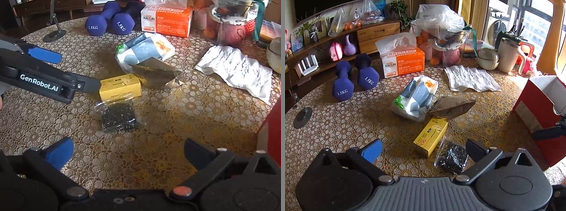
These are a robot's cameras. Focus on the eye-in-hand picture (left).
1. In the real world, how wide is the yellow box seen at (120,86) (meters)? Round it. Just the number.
0.04
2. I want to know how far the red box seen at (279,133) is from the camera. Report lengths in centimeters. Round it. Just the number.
16
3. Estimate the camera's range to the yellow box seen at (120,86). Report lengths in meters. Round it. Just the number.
0.30
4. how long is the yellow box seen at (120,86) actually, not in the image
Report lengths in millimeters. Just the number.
72
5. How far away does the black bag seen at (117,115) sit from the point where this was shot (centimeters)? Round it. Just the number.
28
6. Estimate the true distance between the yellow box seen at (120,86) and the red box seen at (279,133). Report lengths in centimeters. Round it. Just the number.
25
